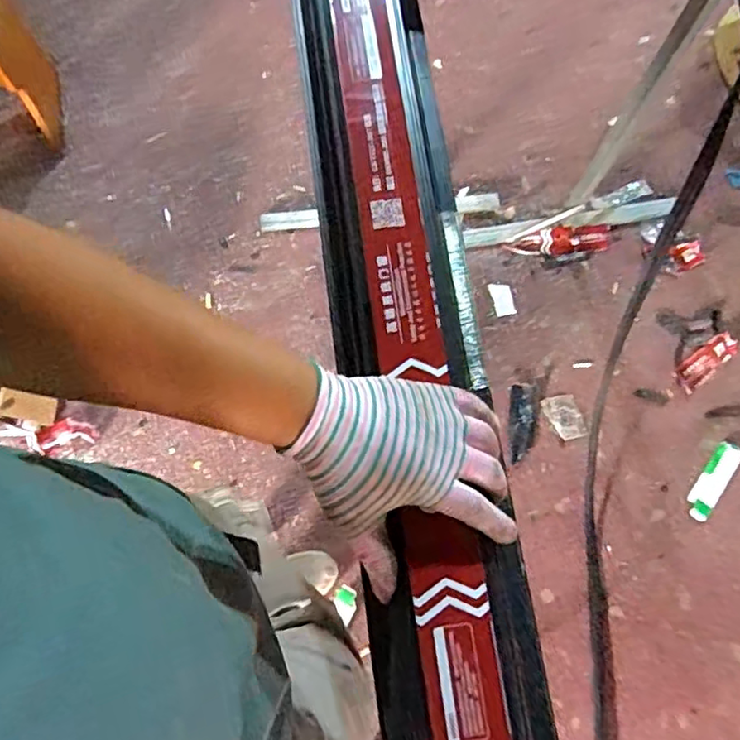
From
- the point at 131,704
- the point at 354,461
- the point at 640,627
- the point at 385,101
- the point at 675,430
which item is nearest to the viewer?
the point at 131,704

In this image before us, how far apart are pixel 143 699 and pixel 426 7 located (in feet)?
6.456

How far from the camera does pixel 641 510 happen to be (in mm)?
1403

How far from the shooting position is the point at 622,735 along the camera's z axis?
4.316 ft

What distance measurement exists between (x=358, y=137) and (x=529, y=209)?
118.5cm

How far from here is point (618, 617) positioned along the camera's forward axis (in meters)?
1.357

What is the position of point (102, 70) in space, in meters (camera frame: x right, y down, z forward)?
(-0.785, -0.878, 1.843)

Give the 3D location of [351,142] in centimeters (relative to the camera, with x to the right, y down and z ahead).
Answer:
(-1.6, -19.4, 53.8)

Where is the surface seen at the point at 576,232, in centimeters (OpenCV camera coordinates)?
(52.6, -35.1, 160.1)

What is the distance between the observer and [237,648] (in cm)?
37.7

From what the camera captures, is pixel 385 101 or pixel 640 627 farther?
pixel 640 627

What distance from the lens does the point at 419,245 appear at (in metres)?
0.503

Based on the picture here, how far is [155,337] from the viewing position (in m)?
0.352

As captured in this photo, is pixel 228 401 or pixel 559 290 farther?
pixel 559 290

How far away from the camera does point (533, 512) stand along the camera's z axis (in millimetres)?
1408

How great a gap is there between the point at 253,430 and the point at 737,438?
1.416 m

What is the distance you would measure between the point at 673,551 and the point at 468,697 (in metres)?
1.148

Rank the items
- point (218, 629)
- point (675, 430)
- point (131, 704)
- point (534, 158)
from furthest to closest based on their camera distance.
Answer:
point (534, 158)
point (675, 430)
point (218, 629)
point (131, 704)

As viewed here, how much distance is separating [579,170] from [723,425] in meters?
0.732

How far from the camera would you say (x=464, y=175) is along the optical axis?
167.7cm

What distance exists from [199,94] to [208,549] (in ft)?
5.280

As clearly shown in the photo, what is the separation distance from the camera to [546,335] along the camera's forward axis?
1.537 m
